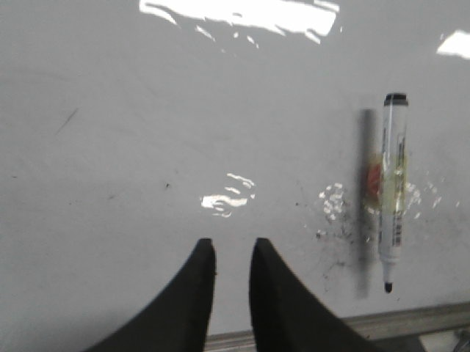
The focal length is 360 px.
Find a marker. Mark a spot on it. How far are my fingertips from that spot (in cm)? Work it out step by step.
Where the fingertips would meet: pixel (234, 264), depth ≈ 11.6 cm
Marker: pixel (395, 104), depth ≈ 24.4 cm
Forward = object depth − fingertip depth = 24.4 − 11.6 = 12.8 cm
Right of the fingertips ≈ 10.7 cm
Down from the fingertips ≈ -7.1 cm
Distance = √(forward² + right² + down²) = √(12.8² + 10.7² + (-7.1)²) = 18.1 cm
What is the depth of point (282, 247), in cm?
24.1
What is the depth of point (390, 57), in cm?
26.7
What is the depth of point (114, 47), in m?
0.201
